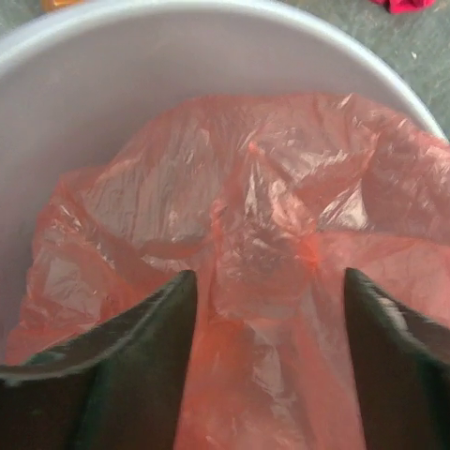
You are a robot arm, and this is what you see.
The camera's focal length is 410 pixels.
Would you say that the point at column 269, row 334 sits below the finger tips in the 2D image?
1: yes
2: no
1: yes
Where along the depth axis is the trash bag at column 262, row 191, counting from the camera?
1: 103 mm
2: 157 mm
2: 157 mm
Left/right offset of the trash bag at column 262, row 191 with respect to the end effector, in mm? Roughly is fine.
Left by 2 mm.
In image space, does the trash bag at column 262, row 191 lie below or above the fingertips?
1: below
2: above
2: above
